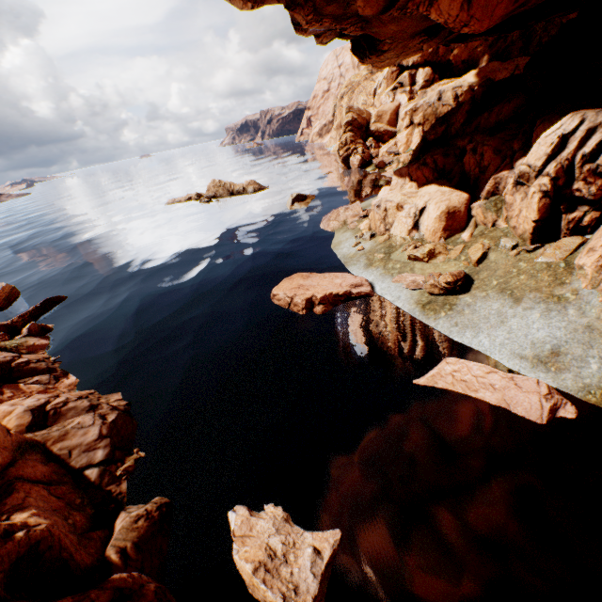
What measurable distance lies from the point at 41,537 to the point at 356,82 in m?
93.1

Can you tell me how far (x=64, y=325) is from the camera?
60.1 ft

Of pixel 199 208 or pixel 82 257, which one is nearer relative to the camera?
pixel 82 257

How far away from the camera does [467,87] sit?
3703 cm

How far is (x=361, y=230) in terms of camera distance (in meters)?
21.5

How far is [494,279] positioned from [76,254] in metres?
37.7

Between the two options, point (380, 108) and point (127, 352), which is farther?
point (380, 108)

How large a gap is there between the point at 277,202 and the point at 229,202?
8.60m

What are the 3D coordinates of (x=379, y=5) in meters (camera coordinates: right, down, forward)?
(3.46, -13.04, 13.27)

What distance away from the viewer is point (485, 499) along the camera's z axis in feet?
22.7

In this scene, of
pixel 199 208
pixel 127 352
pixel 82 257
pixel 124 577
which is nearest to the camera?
pixel 124 577

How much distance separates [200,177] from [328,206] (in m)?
54.9

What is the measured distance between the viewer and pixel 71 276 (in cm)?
2622

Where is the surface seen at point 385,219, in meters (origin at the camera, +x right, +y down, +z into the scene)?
(5.21, -5.04, 18.64)

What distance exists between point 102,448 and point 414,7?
21.3m

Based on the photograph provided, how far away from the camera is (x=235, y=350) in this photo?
13.3m

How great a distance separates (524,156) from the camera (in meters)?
12.2

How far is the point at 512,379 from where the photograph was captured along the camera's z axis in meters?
8.91

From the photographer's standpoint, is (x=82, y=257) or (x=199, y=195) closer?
(x=82, y=257)

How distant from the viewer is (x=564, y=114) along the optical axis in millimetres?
10914

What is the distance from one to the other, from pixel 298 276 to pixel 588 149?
12942 mm

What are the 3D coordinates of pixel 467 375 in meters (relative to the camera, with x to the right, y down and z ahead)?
(5.25, 2.37, 9.52)

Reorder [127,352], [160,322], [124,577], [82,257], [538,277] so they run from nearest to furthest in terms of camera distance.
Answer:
[124,577]
[538,277]
[127,352]
[160,322]
[82,257]
